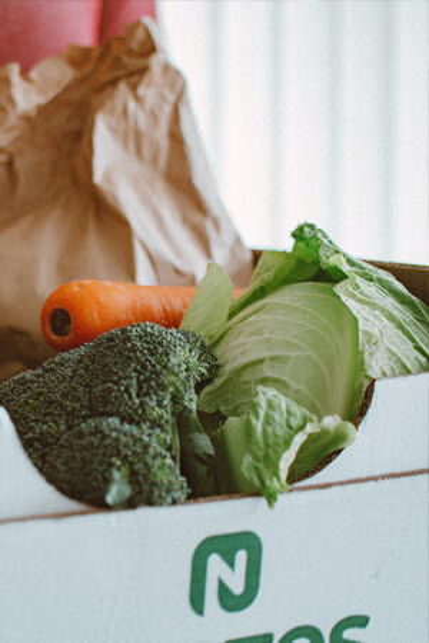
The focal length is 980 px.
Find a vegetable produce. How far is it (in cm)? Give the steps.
Pixel: (107, 309)
Edge pixels: (40, 319), (240, 290)
Apparent size = √((240 - 40)² + (319 - 290)²) = 202 px
Actual size ≈ 14.0 cm
Distance = focal length · actual size / apparent size = 980 · 14.0 / 202 = 67.9 cm
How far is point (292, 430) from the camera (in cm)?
45.4
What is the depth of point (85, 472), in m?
0.420
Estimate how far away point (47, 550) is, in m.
0.418
